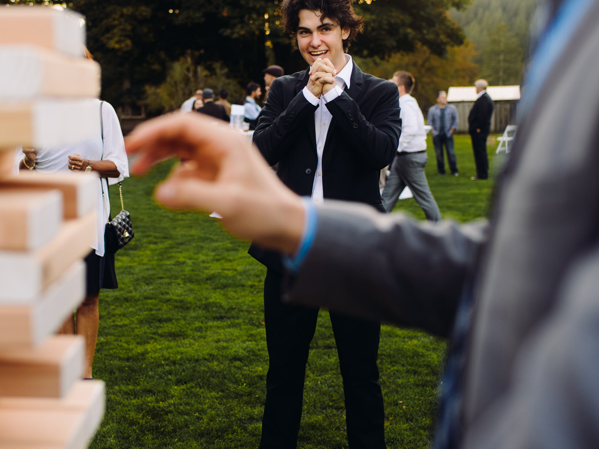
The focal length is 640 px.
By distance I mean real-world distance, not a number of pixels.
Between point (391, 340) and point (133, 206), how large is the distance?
7950 millimetres

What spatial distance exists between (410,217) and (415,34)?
2453 centimetres

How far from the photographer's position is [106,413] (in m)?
3.88

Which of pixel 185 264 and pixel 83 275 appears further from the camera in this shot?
pixel 185 264

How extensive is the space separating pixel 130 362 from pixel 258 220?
3965 mm

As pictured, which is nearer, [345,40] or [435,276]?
[435,276]

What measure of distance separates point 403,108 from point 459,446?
9.39 meters

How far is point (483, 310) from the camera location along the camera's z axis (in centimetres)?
70

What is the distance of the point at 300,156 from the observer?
2.89 meters

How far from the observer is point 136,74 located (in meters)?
26.5

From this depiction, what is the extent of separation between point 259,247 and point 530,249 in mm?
2085

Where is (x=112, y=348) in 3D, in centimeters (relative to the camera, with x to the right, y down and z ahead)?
(-143, 95, 490)

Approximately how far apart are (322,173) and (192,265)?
16.0ft

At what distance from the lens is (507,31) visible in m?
79.3

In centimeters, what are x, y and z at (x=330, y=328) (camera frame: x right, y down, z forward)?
(25, 87, 532)

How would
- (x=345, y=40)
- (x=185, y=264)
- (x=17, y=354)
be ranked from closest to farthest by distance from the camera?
(x=17, y=354), (x=345, y=40), (x=185, y=264)

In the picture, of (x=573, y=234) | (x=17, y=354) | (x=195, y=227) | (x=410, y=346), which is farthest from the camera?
(x=195, y=227)

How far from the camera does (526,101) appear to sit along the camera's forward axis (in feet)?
2.55

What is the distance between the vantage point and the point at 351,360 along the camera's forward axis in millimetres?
2900

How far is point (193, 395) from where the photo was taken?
4.15 meters

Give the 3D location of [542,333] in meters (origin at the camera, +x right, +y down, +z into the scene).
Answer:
(0.22, 0.10, 0.59)

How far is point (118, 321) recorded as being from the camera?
18.1ft

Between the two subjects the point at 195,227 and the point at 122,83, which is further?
the point at 122,83
